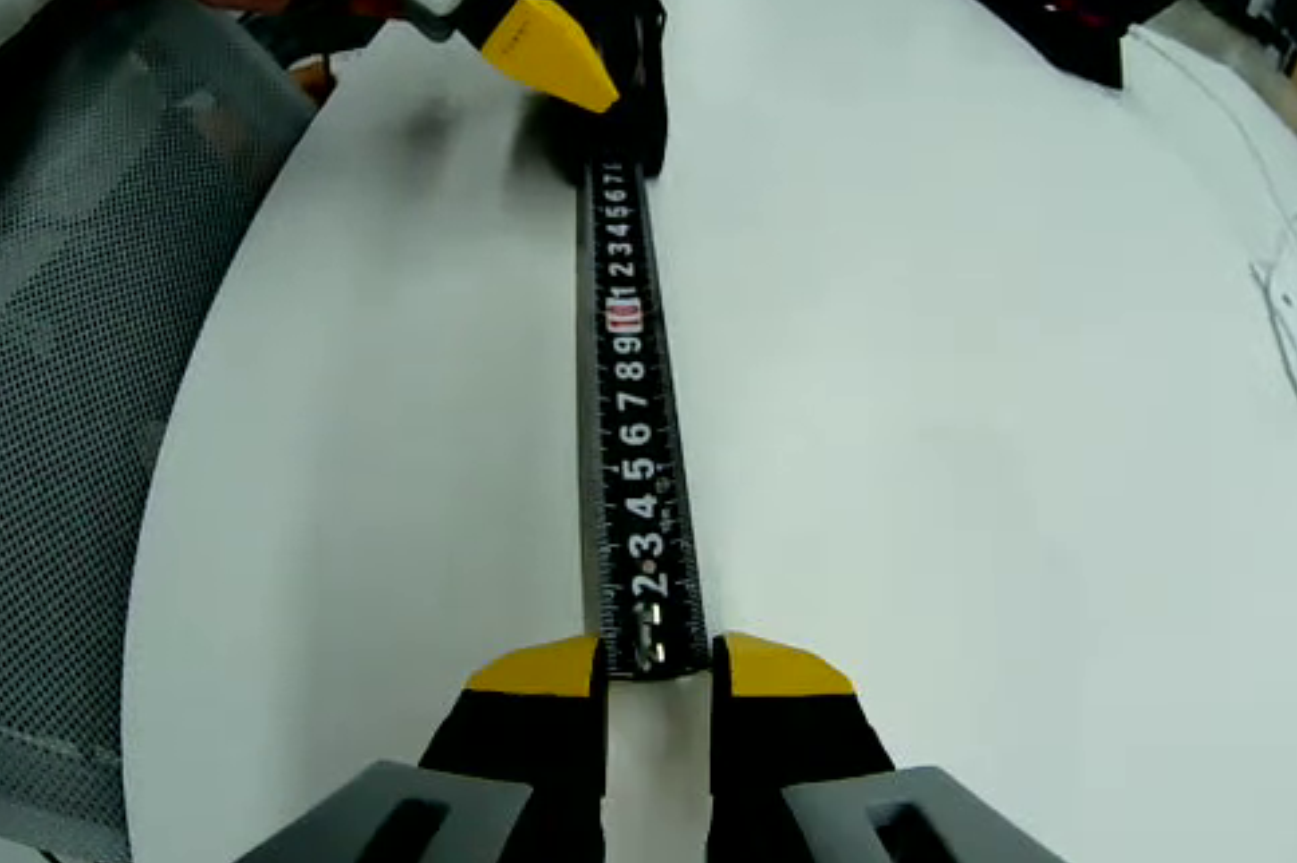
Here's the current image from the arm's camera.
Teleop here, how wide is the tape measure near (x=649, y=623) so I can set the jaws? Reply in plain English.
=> The true width of the tape measure near (x=649, y=623) is 0.024 m.
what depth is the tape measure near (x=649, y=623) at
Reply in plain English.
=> The tape measure near (x=649, y=623) sits 0.112 m from the camera.
